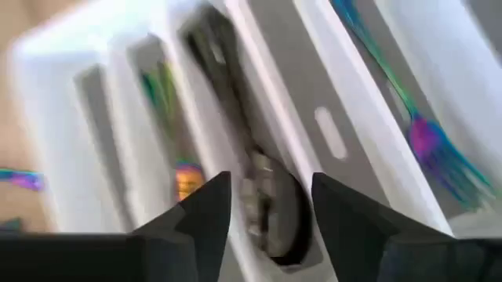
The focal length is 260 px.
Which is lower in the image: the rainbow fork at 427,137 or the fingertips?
the fingertips
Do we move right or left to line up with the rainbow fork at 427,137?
right
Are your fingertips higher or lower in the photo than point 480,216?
higher
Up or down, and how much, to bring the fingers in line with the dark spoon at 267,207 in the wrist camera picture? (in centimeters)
5cm down
